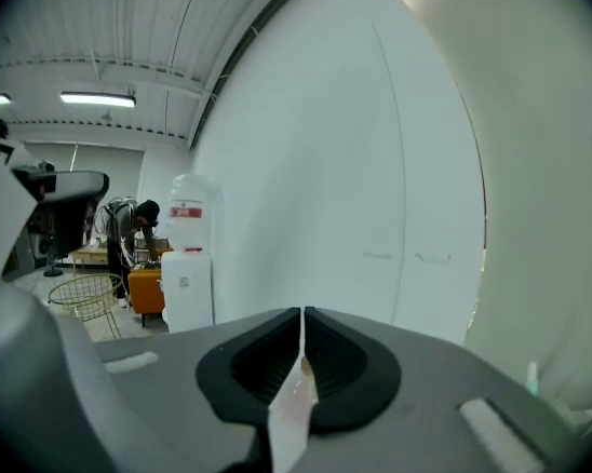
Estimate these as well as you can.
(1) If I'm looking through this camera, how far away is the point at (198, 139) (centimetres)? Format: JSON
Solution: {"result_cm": 271}
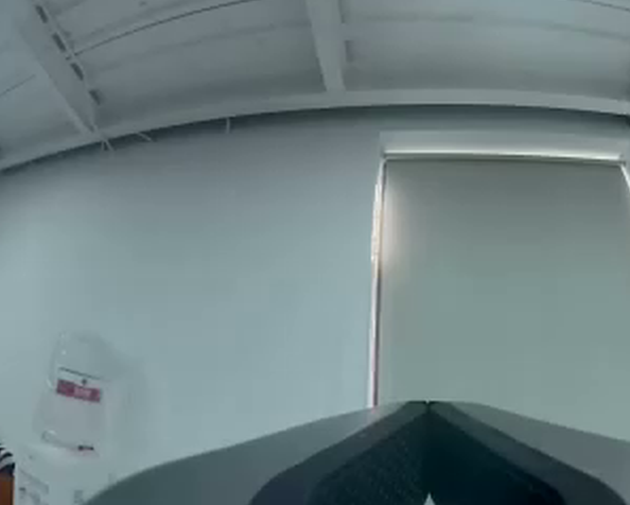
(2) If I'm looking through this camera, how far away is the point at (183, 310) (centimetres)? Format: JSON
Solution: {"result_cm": 150}
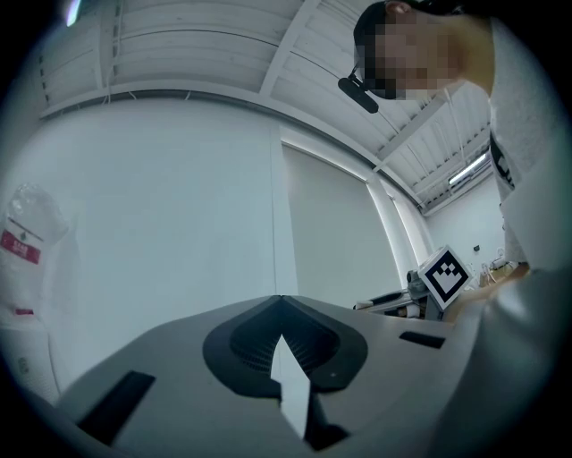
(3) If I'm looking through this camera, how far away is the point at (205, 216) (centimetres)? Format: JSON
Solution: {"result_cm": 49}
